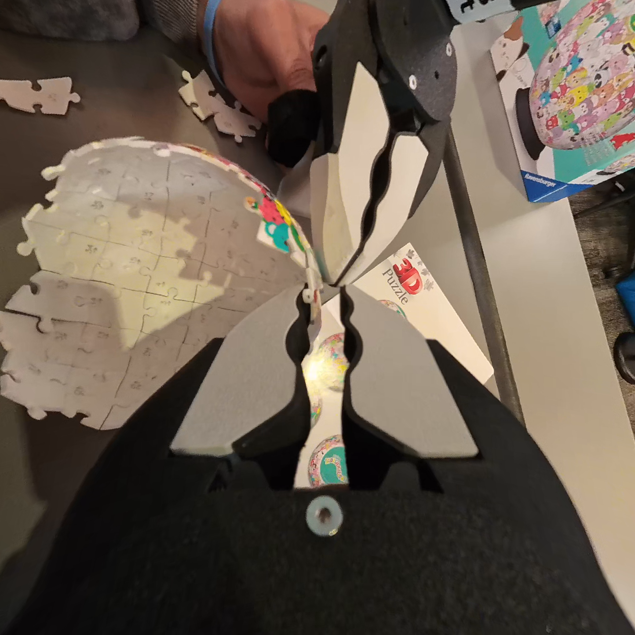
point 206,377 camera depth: 3.2 inches
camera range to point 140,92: 8.4 inches
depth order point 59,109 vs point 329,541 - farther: point 59,109
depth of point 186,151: 4.3 inches
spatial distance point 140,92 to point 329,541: 11.3 inches
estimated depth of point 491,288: 11.5 inches
